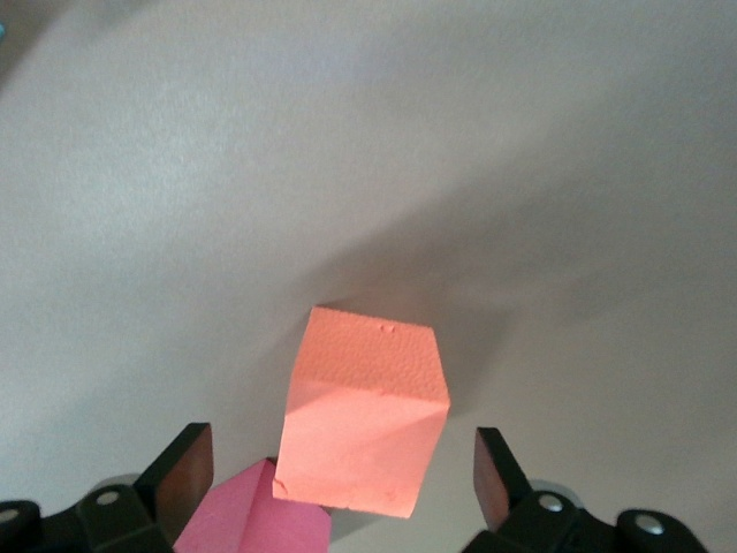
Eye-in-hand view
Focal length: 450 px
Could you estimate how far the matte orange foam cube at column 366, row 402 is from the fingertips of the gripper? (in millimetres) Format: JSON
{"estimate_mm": 20}

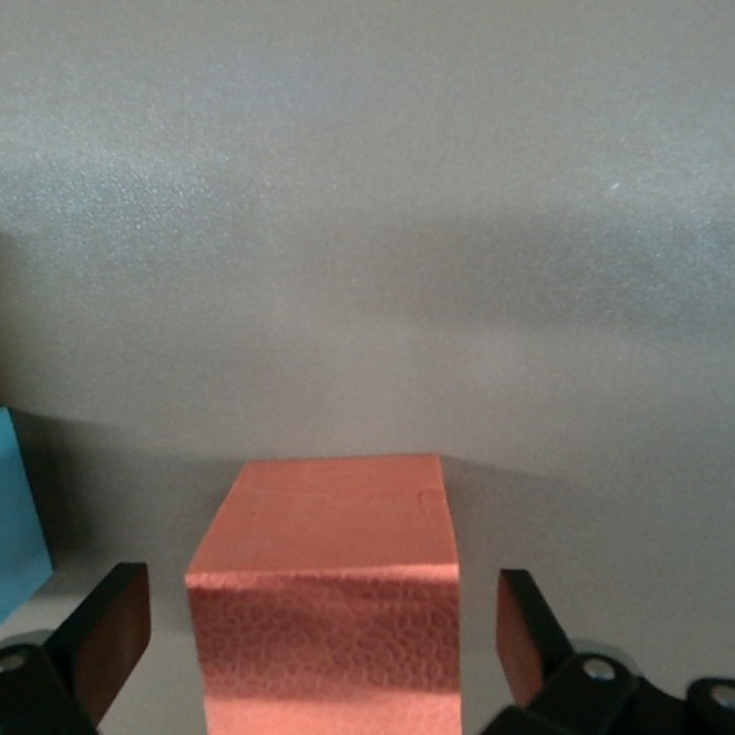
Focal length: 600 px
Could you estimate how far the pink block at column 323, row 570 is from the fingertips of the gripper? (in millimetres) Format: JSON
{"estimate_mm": 45}

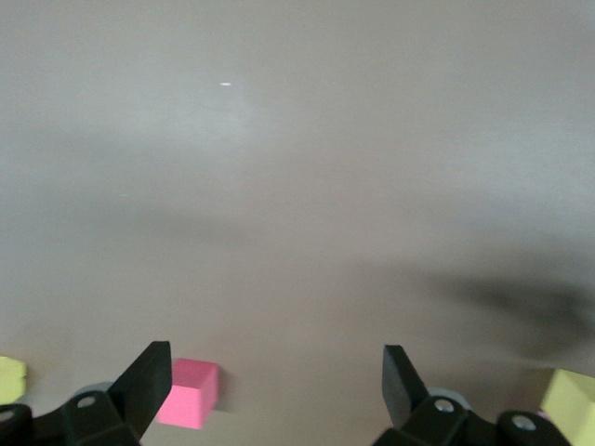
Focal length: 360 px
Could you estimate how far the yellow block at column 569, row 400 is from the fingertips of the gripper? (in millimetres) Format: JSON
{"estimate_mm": 430}

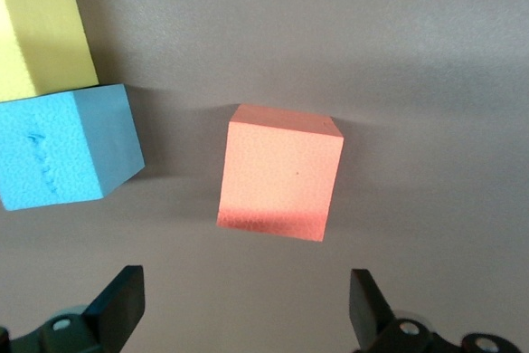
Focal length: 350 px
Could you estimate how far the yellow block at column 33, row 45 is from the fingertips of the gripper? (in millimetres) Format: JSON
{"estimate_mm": 163}

